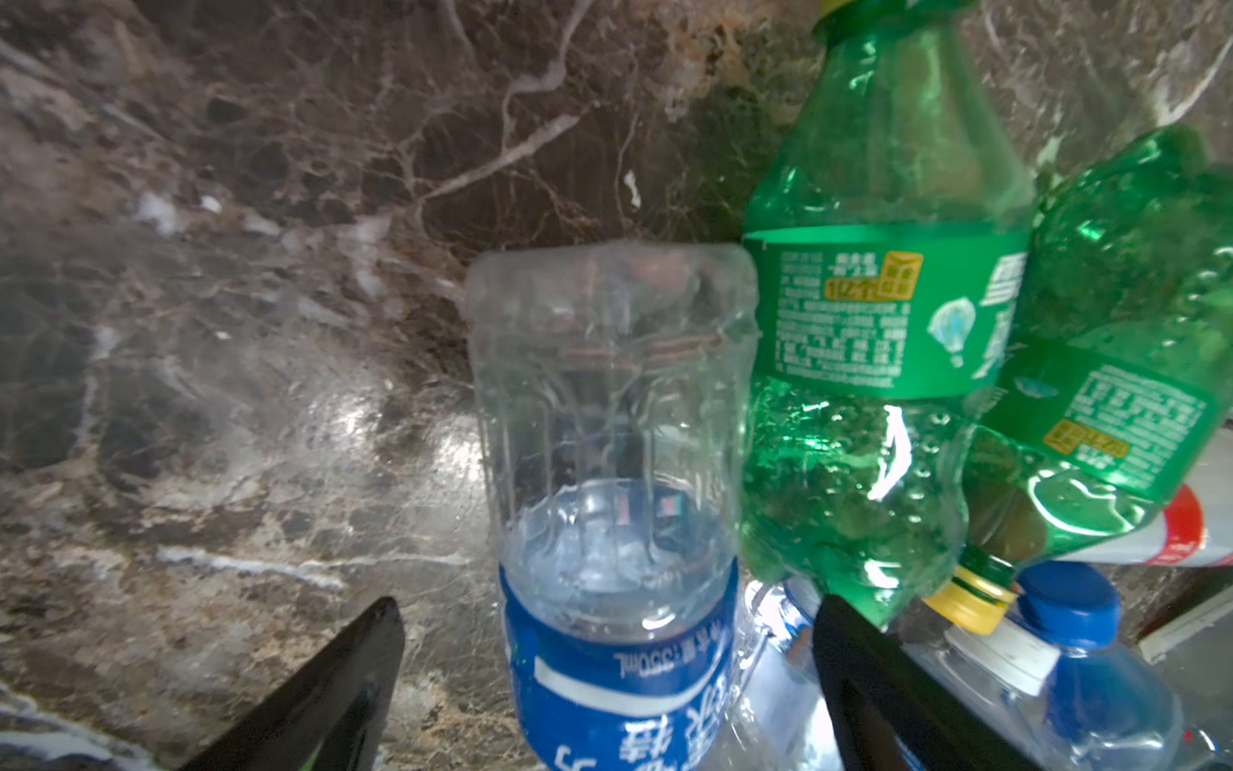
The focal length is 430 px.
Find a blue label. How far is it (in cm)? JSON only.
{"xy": [618, 708], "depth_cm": 9.1}
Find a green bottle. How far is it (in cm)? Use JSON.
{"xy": [888, 218], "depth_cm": 8.8}
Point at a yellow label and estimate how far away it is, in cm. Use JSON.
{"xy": [1068, 435], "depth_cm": 13.0}
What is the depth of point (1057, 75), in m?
0.15
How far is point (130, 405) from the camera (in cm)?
10.8
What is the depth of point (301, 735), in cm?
6.4
